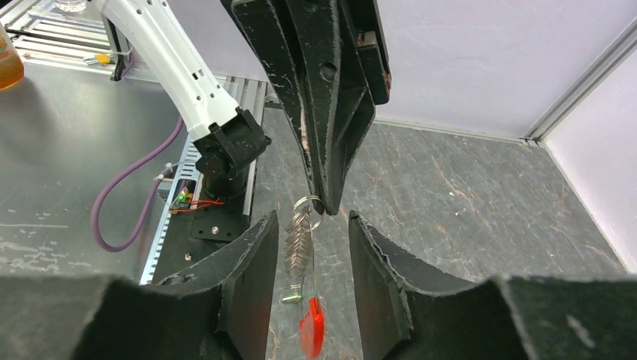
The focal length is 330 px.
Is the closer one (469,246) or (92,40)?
(469,246)

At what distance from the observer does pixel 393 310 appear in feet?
0.205

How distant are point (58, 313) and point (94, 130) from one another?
2.111 feet

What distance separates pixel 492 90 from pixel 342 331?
65.9 cm

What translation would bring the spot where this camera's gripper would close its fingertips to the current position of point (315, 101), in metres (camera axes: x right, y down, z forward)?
(0.001, -0.059, 0.021)

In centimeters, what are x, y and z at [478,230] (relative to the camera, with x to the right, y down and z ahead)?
(29.6, 9.1, 59.3)

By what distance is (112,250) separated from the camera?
42.3 centimetres

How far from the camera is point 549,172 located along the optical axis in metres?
0.748

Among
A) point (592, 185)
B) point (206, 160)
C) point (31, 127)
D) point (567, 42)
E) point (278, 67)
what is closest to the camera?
point (278, 67)

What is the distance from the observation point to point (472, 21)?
639 mm

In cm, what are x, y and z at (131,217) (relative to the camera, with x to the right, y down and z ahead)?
(-27.2, 5.3, 47.2)

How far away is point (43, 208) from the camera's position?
45.1 centimetres

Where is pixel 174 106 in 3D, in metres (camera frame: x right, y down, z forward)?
(-0.276, -0.144, 0.628)

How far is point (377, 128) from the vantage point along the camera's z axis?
71.8cm

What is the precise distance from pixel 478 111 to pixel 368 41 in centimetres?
74.4

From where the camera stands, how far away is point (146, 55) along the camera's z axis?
1.256ft

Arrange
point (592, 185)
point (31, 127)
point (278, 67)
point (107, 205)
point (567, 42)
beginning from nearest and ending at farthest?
1. point (278, 67)
2. point (107, 205)
3. point (31, 127)
4. point (567, 42)
5. point (592, 185)

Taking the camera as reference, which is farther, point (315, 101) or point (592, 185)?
point (592, 185)

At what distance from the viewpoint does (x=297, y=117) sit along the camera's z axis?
0.177 metres

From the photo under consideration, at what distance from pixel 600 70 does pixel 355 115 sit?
0.805 meters

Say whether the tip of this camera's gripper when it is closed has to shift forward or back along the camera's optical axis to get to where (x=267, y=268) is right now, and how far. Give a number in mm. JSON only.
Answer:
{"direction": "back", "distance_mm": 37}

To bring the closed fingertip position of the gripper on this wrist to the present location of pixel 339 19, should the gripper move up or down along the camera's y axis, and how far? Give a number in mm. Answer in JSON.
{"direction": "up", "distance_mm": 96}

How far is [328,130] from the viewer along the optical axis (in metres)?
0.174

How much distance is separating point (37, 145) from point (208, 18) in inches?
14.51

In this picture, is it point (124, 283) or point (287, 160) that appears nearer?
point (124, 283)

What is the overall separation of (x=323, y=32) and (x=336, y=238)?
1.329ft

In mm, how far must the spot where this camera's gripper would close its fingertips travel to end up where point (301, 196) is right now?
412
